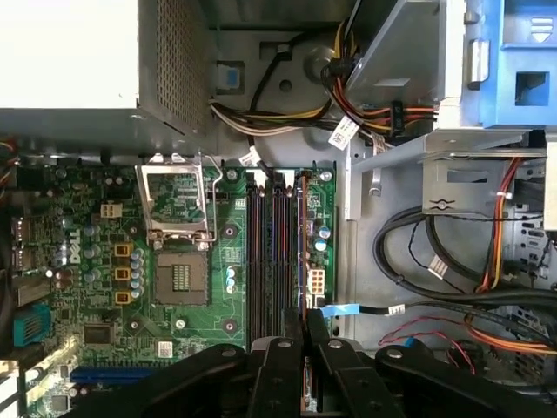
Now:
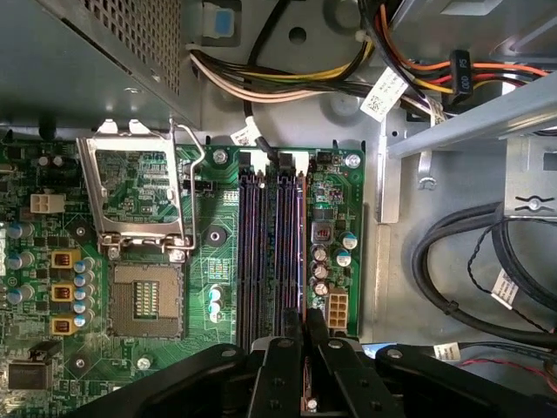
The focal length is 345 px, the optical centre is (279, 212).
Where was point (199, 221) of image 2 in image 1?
[218, 221]
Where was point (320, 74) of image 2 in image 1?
[302, 114]
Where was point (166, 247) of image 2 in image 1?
[195, 240]
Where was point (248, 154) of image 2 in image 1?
[252, 174]
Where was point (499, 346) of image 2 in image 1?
[432, 304]
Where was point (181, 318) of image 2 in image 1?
[206, 290]
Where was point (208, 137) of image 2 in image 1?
[223, 160]
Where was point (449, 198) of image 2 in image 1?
[397, 201]
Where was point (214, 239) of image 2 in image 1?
[229, 233]
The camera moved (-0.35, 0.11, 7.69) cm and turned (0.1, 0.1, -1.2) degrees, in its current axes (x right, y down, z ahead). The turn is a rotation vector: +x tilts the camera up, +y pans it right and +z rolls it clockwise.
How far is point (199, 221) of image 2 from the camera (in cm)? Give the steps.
Match in image 1: (218, 221)
Lens distortion: small
Corrected for the turn = (218, 221) rotated by (-0.1, -0.1, 1.2) degrees = (217, 220)
Parallax in x = 217 - 199 = 18 px
Pixels from centre = 217 - 279 = -62 px
Depth = (focal length × move right - pixels from centre × move ahead) / parallax = (345 × (-0.35) - (-62) × 7.69) / 18 = (-120.75 - (-476.78)) / 18 = 356.03 / 18 = 19.8 cm
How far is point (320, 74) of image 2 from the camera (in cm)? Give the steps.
Match in image 1: (302, 114)
Lens distortion: small
Corrected for the turn = (302, 114) rotated by (-0.1, -0.1, 1.2) degrees = (303, 115)
Parallax in y = 115 - 74 = 41 px
Pixels from centre = 115 - 212 = -97 px
Depth = (focal length × move down - pixels from centre × move ahead) / parallax = (345 × 0.11 - (-97) × 7.69) / 41 = (37.95 - (-745.93)) / 41 = 783.88 / 41 = 19.1 cm
